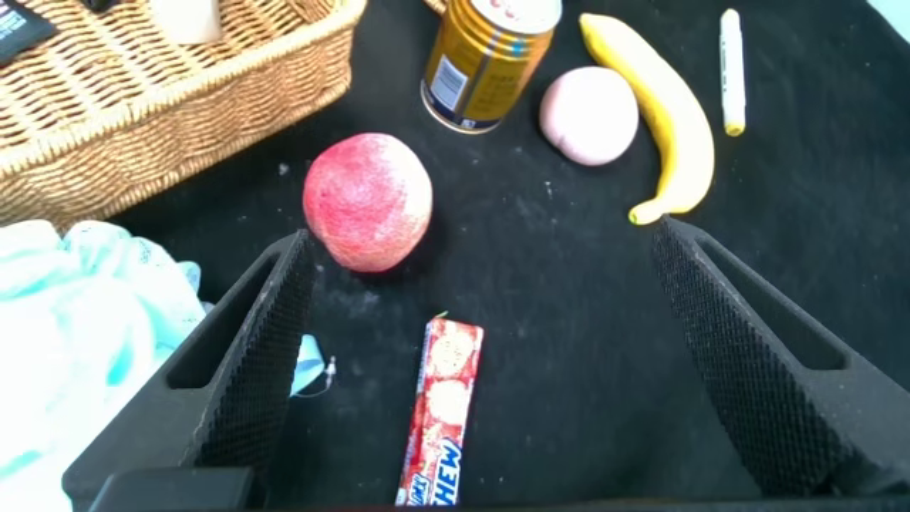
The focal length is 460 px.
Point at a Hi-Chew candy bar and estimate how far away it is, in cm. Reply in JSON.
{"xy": [452, 339], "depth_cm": 24.9}
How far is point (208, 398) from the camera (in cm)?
7.2
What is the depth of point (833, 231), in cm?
39.7
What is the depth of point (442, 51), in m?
0.279
